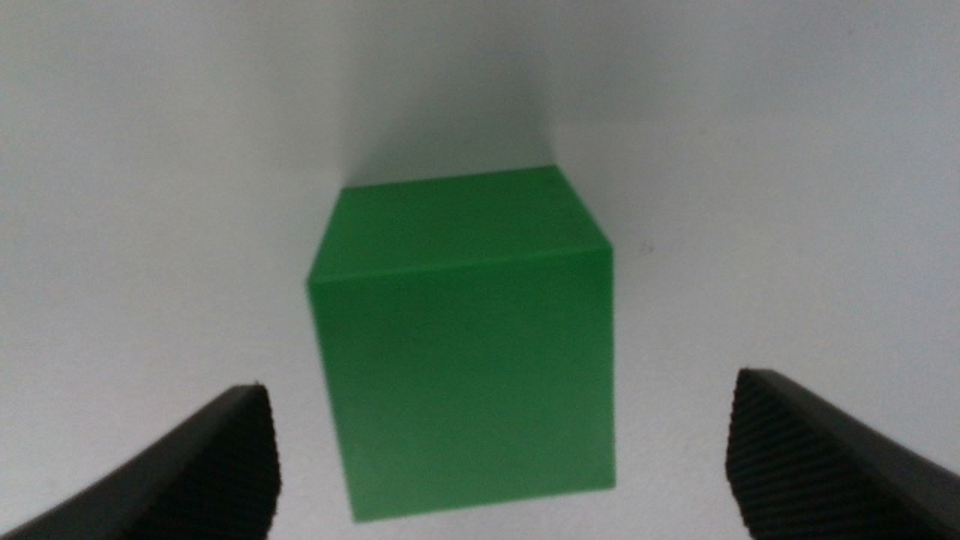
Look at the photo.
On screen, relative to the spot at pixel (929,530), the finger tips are higher.
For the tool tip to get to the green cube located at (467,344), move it 8 mm left, 25 mm up and 6 mm back.
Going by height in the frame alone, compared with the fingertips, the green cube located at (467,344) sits higher.
